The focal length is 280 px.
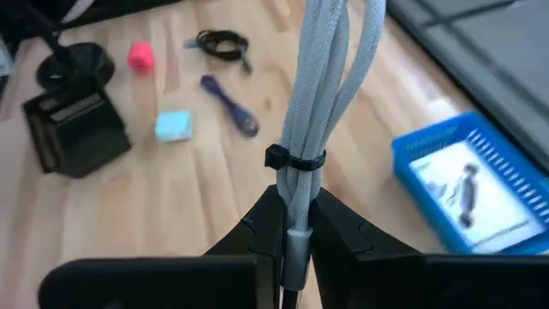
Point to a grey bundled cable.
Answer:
(319, 77)

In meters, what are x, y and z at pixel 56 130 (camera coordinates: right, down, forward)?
(-0.335, -0.033, 0.428)

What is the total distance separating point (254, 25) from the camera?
0.542 meters

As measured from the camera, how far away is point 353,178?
0.354m

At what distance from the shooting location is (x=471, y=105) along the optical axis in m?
0.395

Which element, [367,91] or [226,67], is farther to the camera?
[226,67]

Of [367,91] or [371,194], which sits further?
[367,91]

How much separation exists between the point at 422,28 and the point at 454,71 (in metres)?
0.106

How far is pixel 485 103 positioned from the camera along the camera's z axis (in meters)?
0.385

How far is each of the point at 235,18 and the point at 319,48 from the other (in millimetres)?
549

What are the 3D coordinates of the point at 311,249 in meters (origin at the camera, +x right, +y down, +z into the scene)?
(0.012, 0.031, 0.089)

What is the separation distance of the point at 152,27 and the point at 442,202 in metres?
0.594

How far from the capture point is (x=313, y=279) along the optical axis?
297 millimetres

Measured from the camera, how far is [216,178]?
0.372 metres

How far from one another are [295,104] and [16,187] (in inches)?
19.00

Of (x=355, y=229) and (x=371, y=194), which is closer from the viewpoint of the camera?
(x=355, y=229)

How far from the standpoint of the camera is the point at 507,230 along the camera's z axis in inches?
10.73

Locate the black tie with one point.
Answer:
(307, 163)

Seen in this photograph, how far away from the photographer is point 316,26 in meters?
0.073
